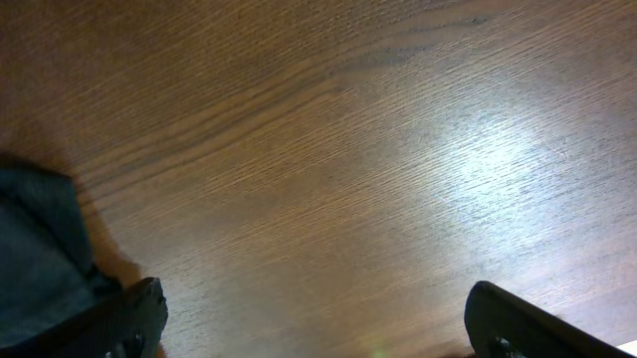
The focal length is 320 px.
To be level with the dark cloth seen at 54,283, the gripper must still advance 129 mm.
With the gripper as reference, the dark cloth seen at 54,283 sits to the left.
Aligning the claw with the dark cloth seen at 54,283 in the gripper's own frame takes 215 mm to the left and 117 mm down.
